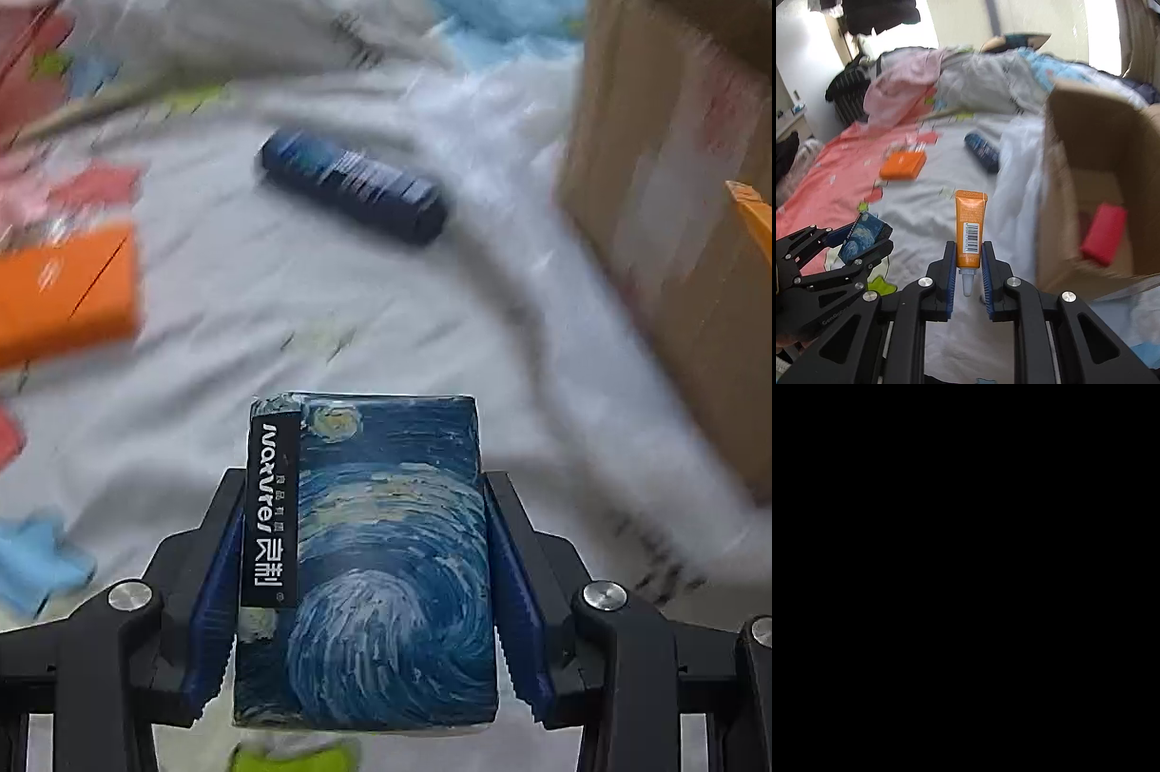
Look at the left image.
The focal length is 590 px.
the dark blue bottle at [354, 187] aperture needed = 4.1 cm.
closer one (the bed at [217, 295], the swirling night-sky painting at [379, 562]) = The swirling night-sky painting.
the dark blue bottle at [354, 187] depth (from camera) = 33.7 cm.
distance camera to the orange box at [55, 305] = 28.1 cm.
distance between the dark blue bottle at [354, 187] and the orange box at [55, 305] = 18.3 cm.
